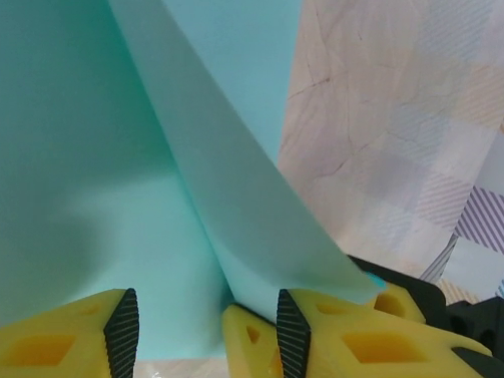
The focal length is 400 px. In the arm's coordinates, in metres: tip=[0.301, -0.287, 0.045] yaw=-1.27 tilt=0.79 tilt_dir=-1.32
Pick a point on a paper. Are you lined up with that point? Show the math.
Paper: at (76, 203)
Spot straight below the gripper: (137, 254)
Error right in the image ≈ -0.014 m
Error up in the image ≈ 0.024 m
Image right, in the arm's axes = (cos(yaw), sin(yaw)) = (cos(-1.27), sin(-1.27)) = (0.296, -0.955)
Image up, in the arm's axes = (-sin(yaw), cos(yaw)) = (0.955, 0.296)
Move = error right × image right + error up × image up = -0.014 × (0.296, -0.955) + 0.024 × (0.955, 0.296) = (0.019, 0.020) m
New position = tip + move = (0.301, -0.287) + (0.019, 0.020) = (0.320, -0.267) m
Distance to move = √(0.019² + 0.020²) = 0.028 m
Lined up (within 0.02 m)? 0.028 ≥ 0.02, so no
